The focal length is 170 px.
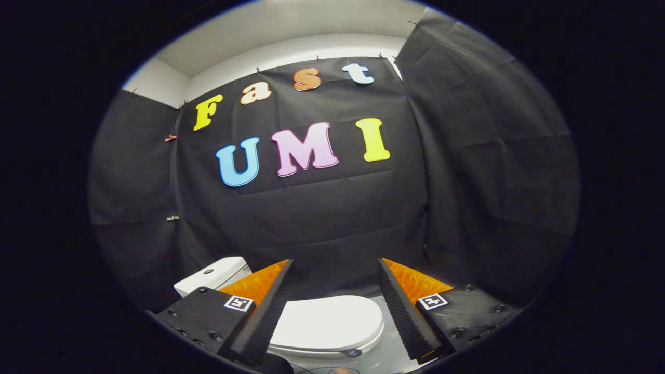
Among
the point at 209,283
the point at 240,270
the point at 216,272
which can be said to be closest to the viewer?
the point at 209,283

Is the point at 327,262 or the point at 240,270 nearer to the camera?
the point at 240,270

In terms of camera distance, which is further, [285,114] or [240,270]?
[285,114]

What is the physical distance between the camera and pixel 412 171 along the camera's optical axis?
949 mm

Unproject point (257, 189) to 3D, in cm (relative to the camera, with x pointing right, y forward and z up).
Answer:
(-47.0, 91.4, 2.7)

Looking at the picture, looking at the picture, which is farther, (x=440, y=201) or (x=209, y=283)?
(x=440, y=201)

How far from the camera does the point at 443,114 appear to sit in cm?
68.7

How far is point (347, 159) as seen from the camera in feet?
3.015

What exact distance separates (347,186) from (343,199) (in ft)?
0.277

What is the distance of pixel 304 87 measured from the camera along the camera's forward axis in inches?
36.03

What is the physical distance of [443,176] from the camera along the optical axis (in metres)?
0.829

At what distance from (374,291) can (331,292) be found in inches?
11.70

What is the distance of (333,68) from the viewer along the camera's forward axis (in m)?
0.919

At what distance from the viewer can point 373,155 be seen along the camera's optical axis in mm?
925

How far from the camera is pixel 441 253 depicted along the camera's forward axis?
2.905 ft

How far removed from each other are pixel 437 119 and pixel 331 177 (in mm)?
716

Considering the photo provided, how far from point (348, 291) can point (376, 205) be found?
2.305ft

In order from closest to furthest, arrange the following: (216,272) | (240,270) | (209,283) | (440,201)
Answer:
(209,283) → (216,272) → (240,270) → (440,201)

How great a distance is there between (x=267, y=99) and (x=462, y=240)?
1536mm

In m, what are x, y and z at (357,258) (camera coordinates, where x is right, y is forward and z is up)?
(0.114, 0.956, -0.450)

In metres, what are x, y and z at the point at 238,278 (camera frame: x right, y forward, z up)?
(-0.387, 0.499, -0.378)

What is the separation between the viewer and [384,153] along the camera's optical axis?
927 millimetres

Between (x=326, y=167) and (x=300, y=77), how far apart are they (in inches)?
31.70
